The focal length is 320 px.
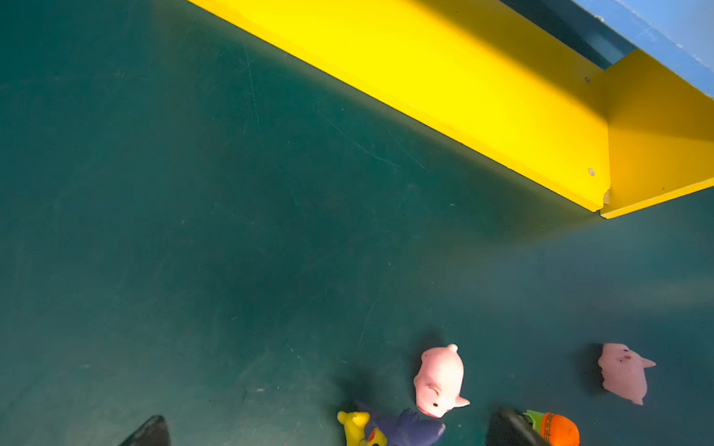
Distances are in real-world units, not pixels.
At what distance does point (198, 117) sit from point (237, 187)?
57 millimetres

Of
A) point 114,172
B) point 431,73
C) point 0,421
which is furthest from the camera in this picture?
point 431,73

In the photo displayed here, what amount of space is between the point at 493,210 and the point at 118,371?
0.320 m

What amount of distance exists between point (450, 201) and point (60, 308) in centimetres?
29.6

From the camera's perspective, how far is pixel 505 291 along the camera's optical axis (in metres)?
0.300

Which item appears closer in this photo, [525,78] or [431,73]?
[431,73]

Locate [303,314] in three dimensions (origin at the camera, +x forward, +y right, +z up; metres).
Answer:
(0.221, -0.039, -0.061)

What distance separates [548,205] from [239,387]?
33.5 centimetres

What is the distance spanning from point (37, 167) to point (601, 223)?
50.5cm

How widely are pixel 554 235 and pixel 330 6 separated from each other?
29.8cm

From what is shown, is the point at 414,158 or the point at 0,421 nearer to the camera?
the point at 0,421

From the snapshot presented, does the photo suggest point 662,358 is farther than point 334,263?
Yes

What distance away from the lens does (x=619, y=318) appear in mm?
351

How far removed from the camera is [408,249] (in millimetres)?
271

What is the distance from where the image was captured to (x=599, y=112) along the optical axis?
0.417 metres

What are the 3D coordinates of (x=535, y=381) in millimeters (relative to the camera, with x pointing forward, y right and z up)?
(286, 152, -128)

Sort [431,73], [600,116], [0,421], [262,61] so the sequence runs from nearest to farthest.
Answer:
[0,421] < [262,61] < [431,73] < [600,116]

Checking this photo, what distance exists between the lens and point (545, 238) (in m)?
0.339

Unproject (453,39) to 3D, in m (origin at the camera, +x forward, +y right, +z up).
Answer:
(0.346, 0.095, 0.171)

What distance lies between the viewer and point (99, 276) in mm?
177

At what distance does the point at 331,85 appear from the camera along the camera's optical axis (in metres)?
0.285

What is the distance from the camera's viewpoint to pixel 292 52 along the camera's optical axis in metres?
0.274

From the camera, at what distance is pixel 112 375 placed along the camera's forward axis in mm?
166
